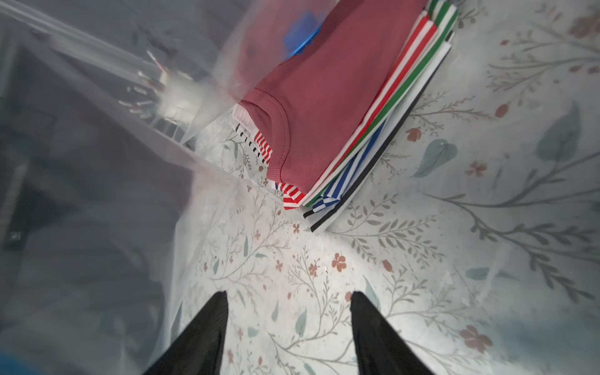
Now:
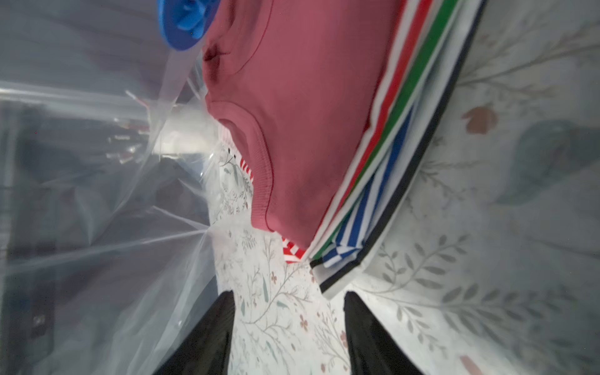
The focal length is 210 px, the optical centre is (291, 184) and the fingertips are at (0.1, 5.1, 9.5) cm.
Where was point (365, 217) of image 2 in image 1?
[346, 180]
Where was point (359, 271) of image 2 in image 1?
[334, 218]
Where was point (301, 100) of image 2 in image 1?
[320, 100]
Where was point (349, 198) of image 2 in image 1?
[340, 164]
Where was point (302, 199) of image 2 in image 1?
[311, 159]
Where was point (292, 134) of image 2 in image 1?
[310, 120]
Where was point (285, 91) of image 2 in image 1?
[308, 92]
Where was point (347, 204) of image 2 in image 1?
[338, 168]
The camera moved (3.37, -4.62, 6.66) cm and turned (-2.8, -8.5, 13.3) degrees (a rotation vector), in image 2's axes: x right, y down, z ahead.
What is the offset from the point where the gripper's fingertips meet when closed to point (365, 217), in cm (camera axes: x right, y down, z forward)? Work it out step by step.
Match in image 1: (346, 180)
Lens distortion: small
Corrected for the turn = (346, 180) rotated by (2.8, 8.5, -13.3) degrees = (377, 152)
Parallax in y = 152 − 217 = -65 px
Pixels from centre = 152 − 184 = -32 px
Depth = (focal length × move down − pixels from centre × move ahead) / parallax = (210 × (-4.62) − (-32) × 6.66) / (-65) = (-970.2 − (-213.12)) / (-65) = -757.08 / (-65) = 11.6 cm
Right of the camera = (x − centre x) × depth / focal length = (365 − 291) × 11.6 / 210 = 4.1 cm
Down from the camera = (y − centre y) × depth / focal length = (217 − 184) × 11.6 / 210 = 1.8 cm
Offset = (right, down, depth) − fingertips = (4.1, 1.8, 11.6) − (0.1, 5.1, 9.5) = (4.0, -3.3, 2.1) cm
Between the fingers? no
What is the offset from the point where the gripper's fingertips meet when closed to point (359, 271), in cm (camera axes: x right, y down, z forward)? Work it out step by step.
Match in image 1: (334, 218)
Lens distortion: small
Corrected for the turn = (334, 218) rotated by (2.8, 8.5, -13.3) degrees = (373, 194)
Parallax in y = 194 − 271 = -77 px
Pixels from centre = 194 − 184 = 10 px
Depth = (focal length × move down − pixels from centre × move ahead) / parallax = (210 × (-4.62) − 10 × 6.66) / (-77) = (-970.2 − 66.6) / (-77) = -1036.8 / (-77) = 13.5 cm
Right of the camera ≈ 4.4 cm
Down from the camera ≈ 5.2 cm
Offset = (right, down, depth) − fingertips = (4.4, 5.2, 13.5) − (0.1, 5.1, 9.5) = (4.3, 0.1, 4.0) cm
Between the fingers? no
